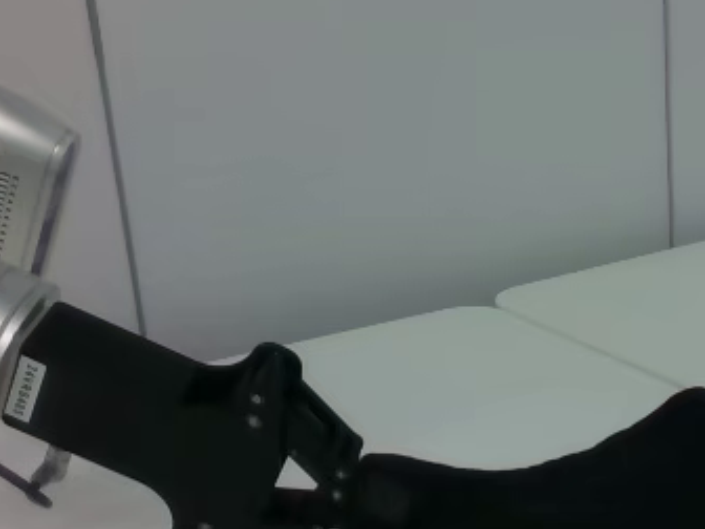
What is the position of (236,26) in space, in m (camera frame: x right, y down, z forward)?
(-0.071, -0.146, 0.794)

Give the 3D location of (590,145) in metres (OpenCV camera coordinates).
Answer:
(0.170, -0.085, 0.896)

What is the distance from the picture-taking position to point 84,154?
781mm

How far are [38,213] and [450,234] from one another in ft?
1.327

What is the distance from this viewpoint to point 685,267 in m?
0.860

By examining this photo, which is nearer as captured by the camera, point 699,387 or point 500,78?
point 699,387

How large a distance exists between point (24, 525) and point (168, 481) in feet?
0.488

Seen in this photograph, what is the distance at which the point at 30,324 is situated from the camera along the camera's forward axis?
1.522 ft

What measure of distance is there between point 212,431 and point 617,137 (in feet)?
1.726

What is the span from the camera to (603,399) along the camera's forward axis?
643mm

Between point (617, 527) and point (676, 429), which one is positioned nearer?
point (617, 527)

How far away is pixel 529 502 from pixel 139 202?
1.197 feet

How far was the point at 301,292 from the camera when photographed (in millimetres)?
846

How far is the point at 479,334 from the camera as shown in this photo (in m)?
0.768

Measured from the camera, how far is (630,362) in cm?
69.3

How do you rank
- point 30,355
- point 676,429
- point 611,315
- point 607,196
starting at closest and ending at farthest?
point 30,355
point 676,429
point 611,315
point 607,196

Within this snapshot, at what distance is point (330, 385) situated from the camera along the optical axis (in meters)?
0.715

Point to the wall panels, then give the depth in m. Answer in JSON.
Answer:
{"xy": [435, 28], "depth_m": 0.836}
